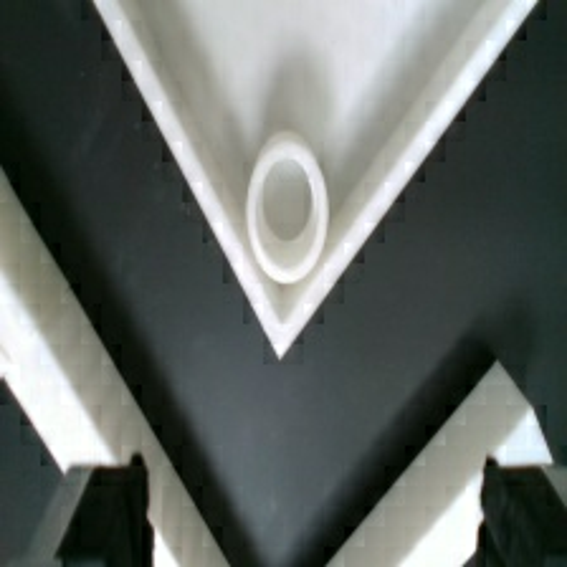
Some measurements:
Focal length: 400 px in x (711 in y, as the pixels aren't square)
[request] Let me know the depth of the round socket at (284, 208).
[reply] 18.3cm
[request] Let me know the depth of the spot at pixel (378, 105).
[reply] 17.6cm
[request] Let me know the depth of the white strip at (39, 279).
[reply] 17.0cm
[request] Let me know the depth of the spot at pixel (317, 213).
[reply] 15.9cm
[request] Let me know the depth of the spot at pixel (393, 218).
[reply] 18.7cm
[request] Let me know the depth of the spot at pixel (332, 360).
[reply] 19.8cm
